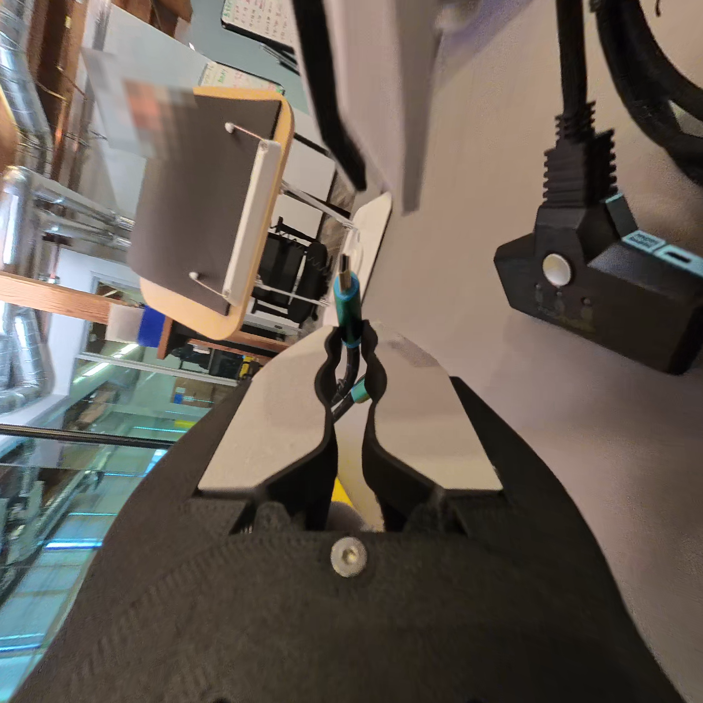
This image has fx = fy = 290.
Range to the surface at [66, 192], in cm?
259.5 cm
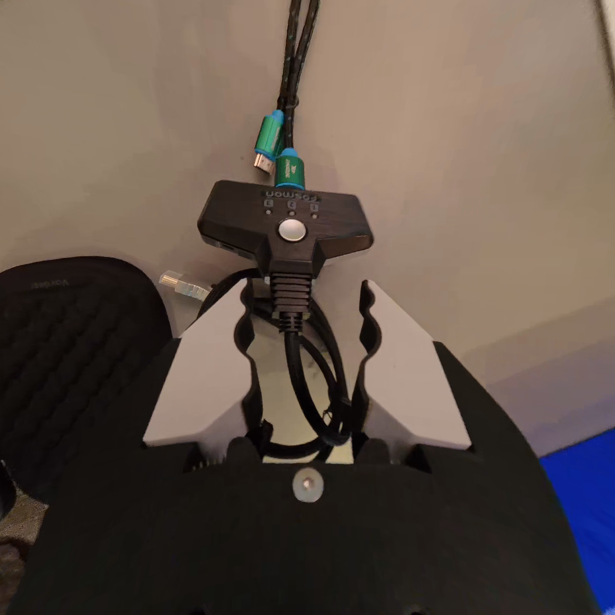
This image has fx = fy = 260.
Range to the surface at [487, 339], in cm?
22.4 cm
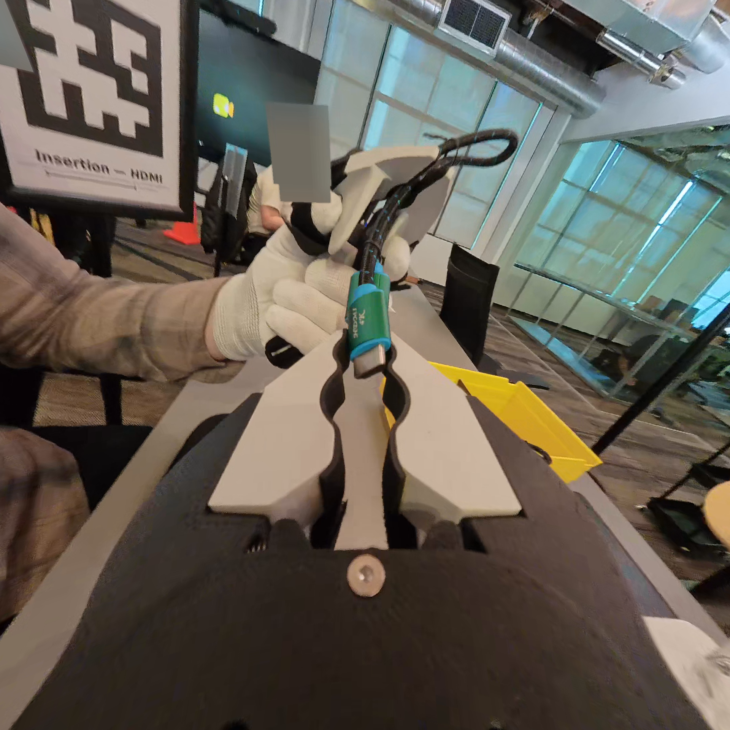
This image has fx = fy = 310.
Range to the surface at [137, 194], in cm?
47.5 cm
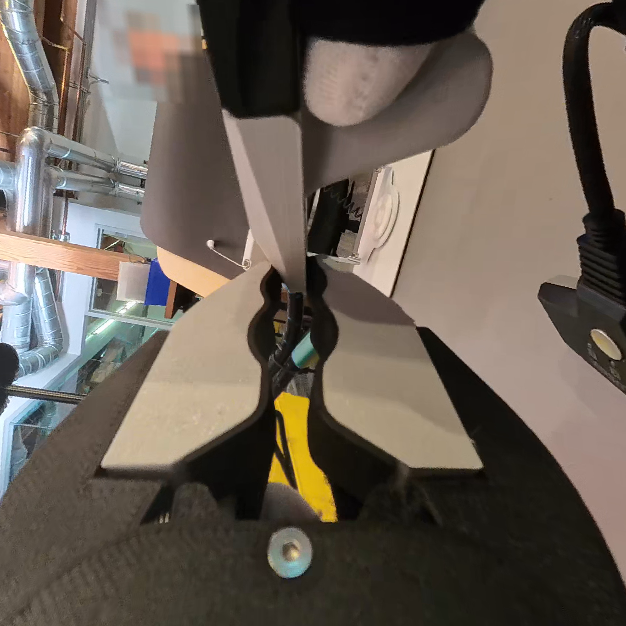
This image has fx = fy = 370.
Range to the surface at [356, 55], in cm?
6.4 cm
